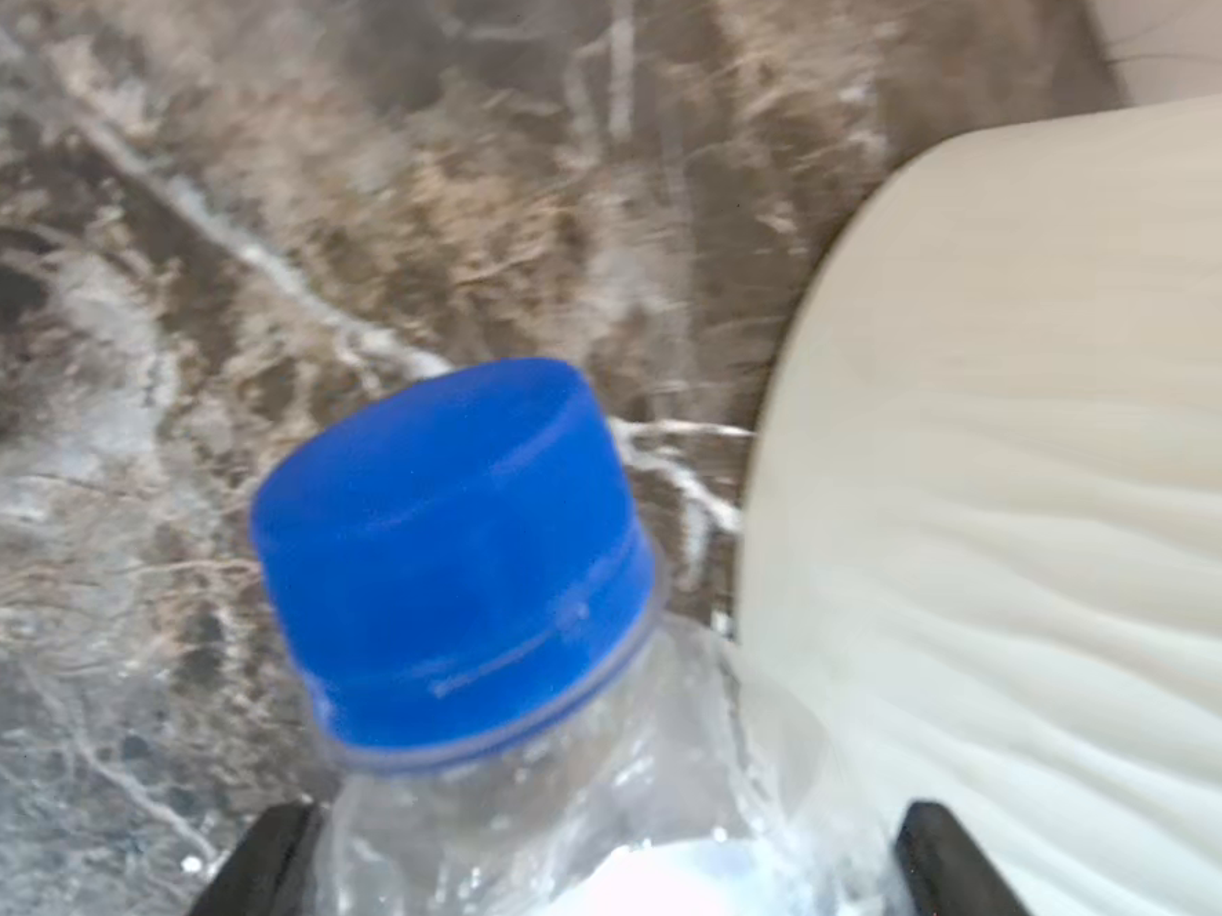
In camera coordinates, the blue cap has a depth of 6.7 cm.
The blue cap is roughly 2.8 cm across.
